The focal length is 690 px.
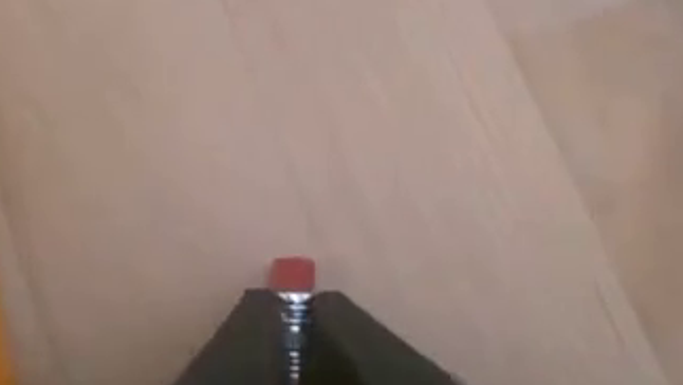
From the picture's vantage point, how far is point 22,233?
0.098m

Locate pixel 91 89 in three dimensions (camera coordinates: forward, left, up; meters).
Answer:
(0.107, 0.040, 0.017)

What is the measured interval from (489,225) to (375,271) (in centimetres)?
2.1

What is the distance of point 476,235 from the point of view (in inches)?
4.58

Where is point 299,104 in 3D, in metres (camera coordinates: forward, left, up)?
(0.115, 0.007, 0.014)

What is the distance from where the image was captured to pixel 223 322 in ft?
0.304

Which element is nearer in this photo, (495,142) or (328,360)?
(328,360)

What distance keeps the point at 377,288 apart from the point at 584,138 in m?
0.046

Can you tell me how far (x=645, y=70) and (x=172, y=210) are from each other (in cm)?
8.7

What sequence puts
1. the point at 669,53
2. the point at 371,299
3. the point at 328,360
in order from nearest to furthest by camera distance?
the point at 328,360 → the point at 371,299 → the point at 669,53

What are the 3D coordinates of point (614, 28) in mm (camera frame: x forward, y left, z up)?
(133, -48, 29)

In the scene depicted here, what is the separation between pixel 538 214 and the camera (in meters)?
0.120

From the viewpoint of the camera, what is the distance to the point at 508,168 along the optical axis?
0.121m

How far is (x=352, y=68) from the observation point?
0.389 feet

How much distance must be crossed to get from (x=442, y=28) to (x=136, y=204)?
0.061 metres

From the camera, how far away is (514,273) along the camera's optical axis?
0.116 m

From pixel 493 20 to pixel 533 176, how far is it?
0.029 meters

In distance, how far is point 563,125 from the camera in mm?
125

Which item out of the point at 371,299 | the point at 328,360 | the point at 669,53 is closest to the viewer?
the point at 328,360

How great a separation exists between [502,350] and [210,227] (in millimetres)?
50

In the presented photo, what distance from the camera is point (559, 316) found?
0.381 feet

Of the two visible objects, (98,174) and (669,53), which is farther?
(669,53)
